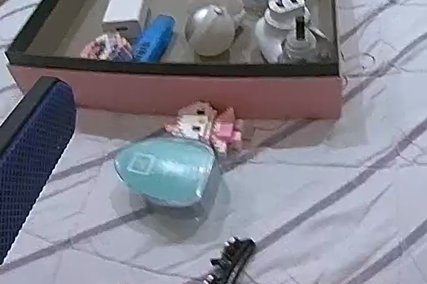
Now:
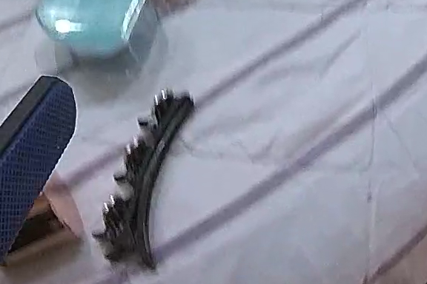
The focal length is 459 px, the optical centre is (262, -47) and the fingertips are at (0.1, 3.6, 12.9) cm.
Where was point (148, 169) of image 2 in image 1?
out of view
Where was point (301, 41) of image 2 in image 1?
[342, 194]
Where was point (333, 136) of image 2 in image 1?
[368, 270]
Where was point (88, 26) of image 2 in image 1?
[163, 182]
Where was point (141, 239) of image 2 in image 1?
out of view
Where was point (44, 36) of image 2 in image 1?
[120, 185]
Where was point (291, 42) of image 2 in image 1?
[334, 196]
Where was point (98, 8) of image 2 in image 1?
[172, 169]
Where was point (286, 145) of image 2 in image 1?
[331, 279]
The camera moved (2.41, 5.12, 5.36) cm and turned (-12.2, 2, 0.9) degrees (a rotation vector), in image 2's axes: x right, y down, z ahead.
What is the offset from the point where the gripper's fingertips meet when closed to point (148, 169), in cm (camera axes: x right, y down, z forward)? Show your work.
Same point in image 1: out of view, so can't triangulate
Depth by eye: about 19.0 cm
Right of the camera: about -5.3 cm
Down from the camera: about 10.0 cm
From the fingertips = (right, down, depth) - fingertips = (-5.3, 10.0, 19.0) - (0.1, 3.6, 12.9) = (-5.4, 6.4, 6.1) cm
Is that point where the fingertips would close? no
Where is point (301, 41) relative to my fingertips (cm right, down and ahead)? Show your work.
Same point in image 1: (342, 194)
Lens distortion: too large to triangulate
Depth by eye: about 24.9 cm
Right of the camera = (x - centre x) * depth / focal length = (301 - 262) * 24.9 / 459 = 2.1 cm
Down from the camera = (y - centre y) * depth / focal length = (41 - (-47)) * 24.9 / 459 = 4.8 cm
From the fingertips = (right, down, depth) - fingertips = (2.1, 4.8, 24.9) - (0.1, 3.6, 12.9) = (2.0, 1.2, 12.0) cm
Is that point where the fingertips would close? no
